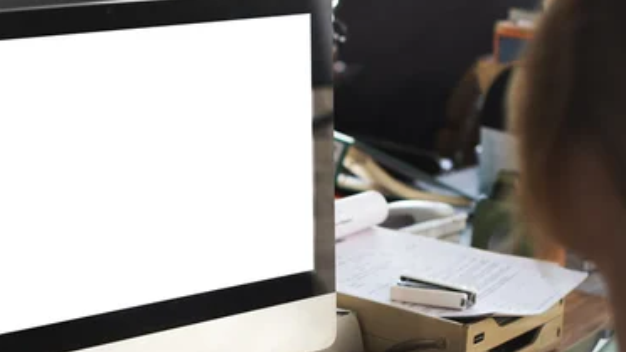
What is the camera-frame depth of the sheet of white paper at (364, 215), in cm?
177.1
